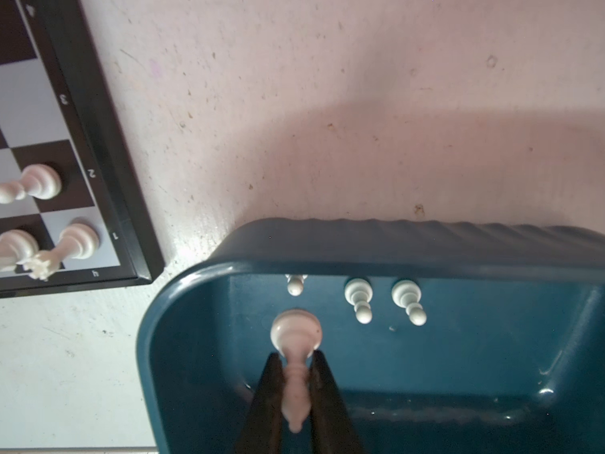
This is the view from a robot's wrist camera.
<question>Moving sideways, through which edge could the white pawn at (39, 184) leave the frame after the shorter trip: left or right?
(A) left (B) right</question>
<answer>(A)</answer>
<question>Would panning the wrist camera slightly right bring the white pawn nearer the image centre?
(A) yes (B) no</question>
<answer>(B)</answer>
